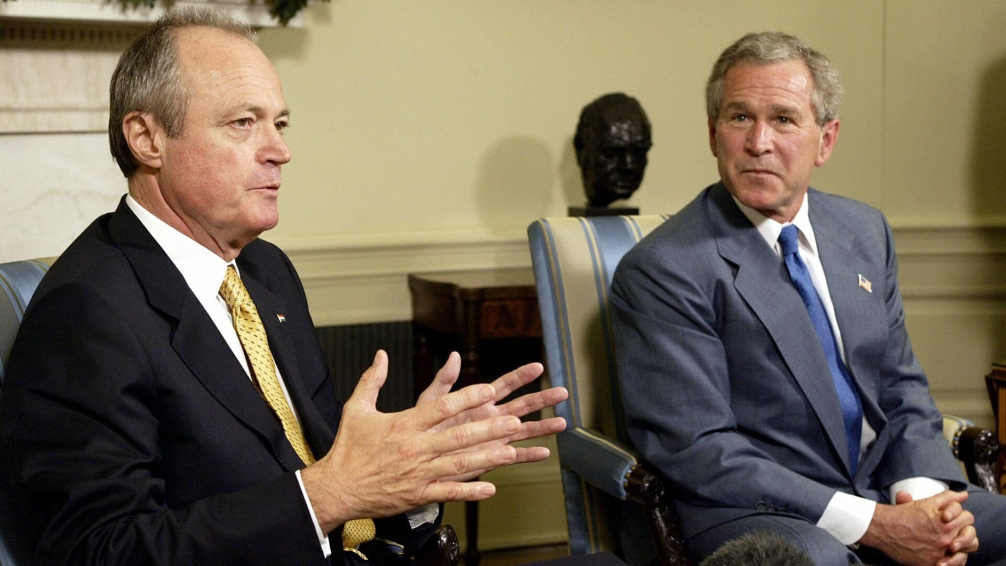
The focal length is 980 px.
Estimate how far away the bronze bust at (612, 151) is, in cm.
326.2
